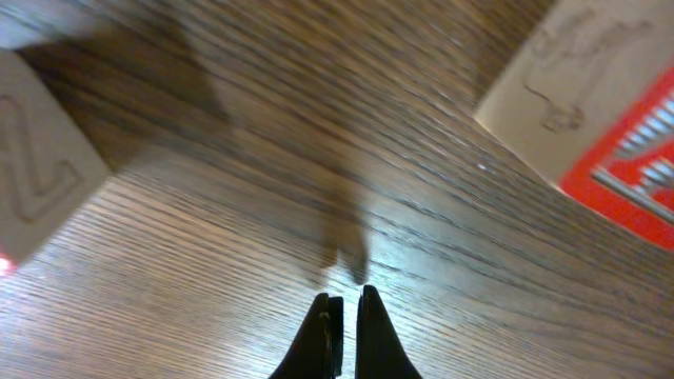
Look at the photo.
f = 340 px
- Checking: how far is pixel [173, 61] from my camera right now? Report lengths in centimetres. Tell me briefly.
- From the lens, pixel [173, 61] is about 6.7 cm away.
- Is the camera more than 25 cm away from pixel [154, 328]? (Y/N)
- N
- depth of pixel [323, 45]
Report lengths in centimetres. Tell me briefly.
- Pixel [323, 45] has a depth from the camera of 6.8 cm.
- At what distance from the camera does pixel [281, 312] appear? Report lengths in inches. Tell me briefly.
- The distance between the lens and pixel [281, 312] is 4.2 in.
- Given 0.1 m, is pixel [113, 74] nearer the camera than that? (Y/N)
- Y
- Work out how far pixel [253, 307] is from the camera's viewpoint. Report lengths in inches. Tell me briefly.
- The distance from the camera to pixel [253, 307] is 4.1 in.
